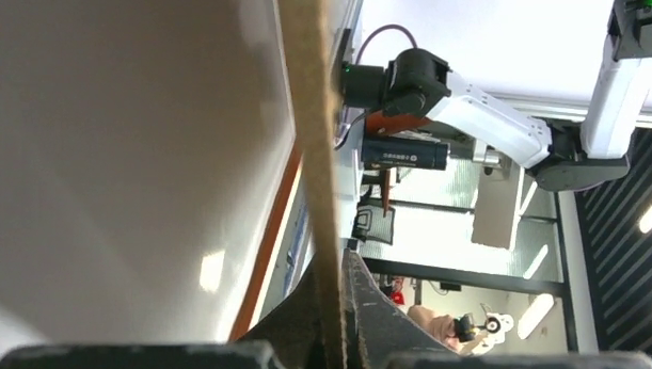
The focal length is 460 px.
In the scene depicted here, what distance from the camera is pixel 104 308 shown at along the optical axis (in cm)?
19.0

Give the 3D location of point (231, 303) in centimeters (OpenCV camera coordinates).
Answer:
(-7.0, 8.8, 34.1)

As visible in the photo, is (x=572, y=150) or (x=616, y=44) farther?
(x=572, y=150)

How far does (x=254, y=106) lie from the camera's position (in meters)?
0.347

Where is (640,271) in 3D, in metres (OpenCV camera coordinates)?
(2.461, 0.679, 3.459)

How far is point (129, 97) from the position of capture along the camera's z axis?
0.194 meters

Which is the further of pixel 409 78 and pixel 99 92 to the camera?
pixel 409 78

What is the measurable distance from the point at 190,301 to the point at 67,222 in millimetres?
120

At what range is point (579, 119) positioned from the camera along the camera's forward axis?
96.9 cm

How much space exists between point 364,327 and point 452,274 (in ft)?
14.565

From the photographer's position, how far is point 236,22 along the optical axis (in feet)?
0.970

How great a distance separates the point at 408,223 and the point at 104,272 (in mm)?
4246

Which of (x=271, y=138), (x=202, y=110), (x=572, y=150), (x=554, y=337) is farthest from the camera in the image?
(x=554, y=337)

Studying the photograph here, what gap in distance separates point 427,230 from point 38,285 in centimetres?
430.2

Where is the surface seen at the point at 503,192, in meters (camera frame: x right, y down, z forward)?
(0.460, 0.021, 1.179)

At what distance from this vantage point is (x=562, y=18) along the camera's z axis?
846 mm

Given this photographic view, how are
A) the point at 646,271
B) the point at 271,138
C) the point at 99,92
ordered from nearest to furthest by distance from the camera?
1. the point at 99,92
2. the point at 271,138
3. the point at 646,271

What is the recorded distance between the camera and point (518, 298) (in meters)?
4.366

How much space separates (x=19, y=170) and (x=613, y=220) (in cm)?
460.8

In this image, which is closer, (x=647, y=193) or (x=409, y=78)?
(x=409, y=78)

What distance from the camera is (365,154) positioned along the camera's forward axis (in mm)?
1117

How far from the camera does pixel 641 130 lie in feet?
12.143

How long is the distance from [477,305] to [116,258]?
4.663 m
